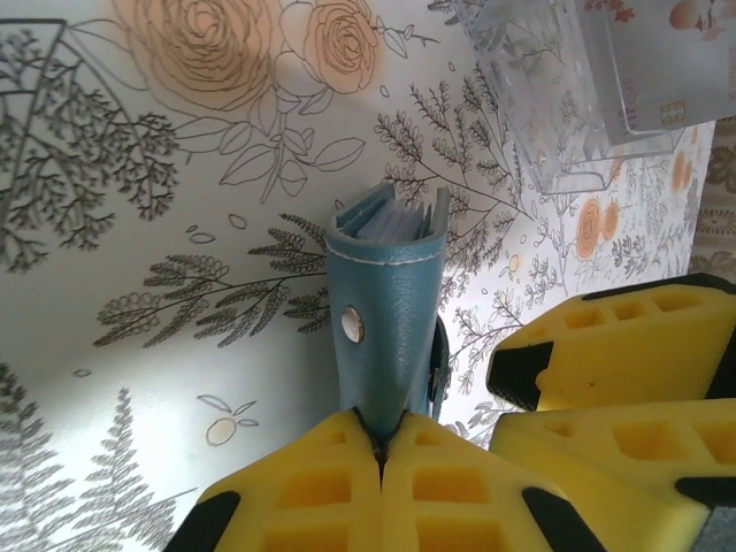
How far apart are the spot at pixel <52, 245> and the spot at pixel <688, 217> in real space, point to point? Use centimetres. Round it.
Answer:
58 centimetres
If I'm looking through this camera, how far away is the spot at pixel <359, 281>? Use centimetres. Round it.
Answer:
8 centimetres
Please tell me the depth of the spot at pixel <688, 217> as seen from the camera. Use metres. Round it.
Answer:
0.49 metres
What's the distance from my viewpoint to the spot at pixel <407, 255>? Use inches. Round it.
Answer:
3 inches
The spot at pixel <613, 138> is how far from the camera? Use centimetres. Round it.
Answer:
21 centimetres
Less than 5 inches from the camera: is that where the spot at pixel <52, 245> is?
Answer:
Yes
